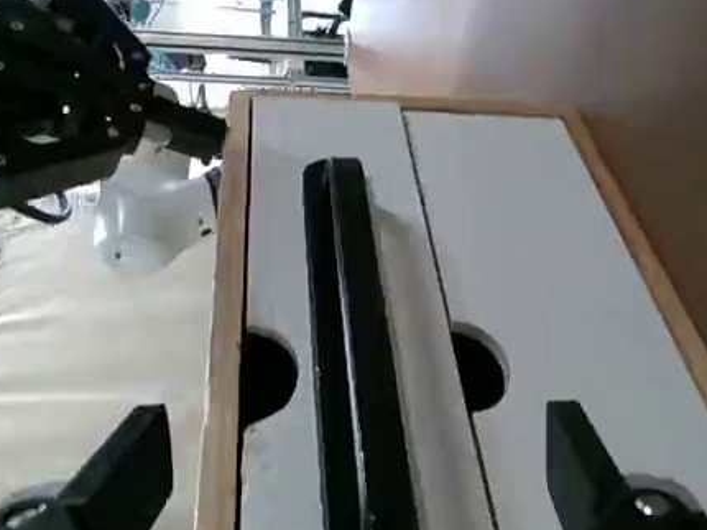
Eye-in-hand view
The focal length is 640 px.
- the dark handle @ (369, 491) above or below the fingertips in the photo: below
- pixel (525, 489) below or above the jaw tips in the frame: below
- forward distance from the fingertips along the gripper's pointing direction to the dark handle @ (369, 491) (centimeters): 1.6
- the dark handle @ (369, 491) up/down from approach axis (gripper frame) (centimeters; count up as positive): -3.3
